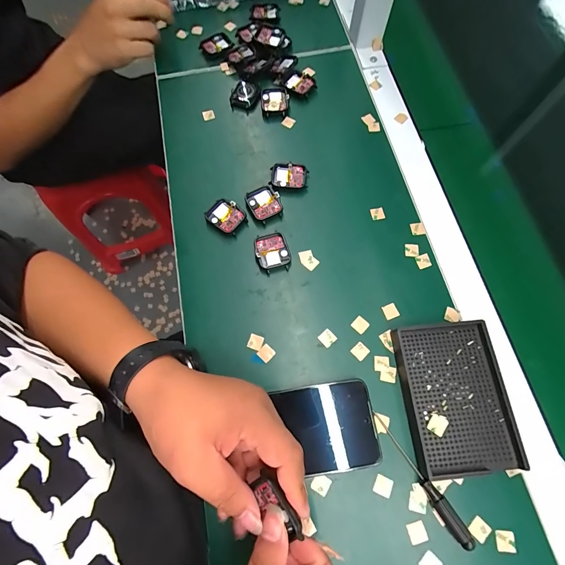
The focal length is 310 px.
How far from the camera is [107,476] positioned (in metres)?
0.216

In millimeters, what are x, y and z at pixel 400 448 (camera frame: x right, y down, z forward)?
(113, 160, 302)

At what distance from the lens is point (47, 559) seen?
16.5 cm

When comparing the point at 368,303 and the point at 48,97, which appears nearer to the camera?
the point at 368,303

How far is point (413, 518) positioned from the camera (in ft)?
0.935

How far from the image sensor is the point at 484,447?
291mm

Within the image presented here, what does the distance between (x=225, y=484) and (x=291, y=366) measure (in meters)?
0.135

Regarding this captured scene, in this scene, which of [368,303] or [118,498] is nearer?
[118,498]

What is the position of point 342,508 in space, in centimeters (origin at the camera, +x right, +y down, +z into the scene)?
(5.6, 21.0, 29.0)

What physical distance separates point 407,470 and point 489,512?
7.8cm

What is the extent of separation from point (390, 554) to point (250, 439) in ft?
0.618

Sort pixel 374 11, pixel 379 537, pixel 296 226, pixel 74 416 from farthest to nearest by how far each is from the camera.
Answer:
1. pixel 374 11
2. pixel 296 226
3. pixel 379 537
4. pixel 74 416

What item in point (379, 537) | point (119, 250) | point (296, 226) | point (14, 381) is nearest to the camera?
point (14, 381)

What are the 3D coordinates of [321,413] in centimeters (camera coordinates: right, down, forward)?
(3.7, 12.5, 29.9)

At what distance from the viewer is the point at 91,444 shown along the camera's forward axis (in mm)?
213

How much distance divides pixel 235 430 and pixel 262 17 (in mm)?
591

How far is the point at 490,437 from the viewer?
0.294 m

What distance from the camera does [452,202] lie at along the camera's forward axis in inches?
15.46

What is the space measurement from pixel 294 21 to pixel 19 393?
1.967ft

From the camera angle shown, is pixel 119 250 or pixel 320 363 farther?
pixel 119 250

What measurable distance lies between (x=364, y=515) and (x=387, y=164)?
39.3 cm

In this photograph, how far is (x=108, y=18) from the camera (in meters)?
0.394

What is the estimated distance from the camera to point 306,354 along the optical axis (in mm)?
334
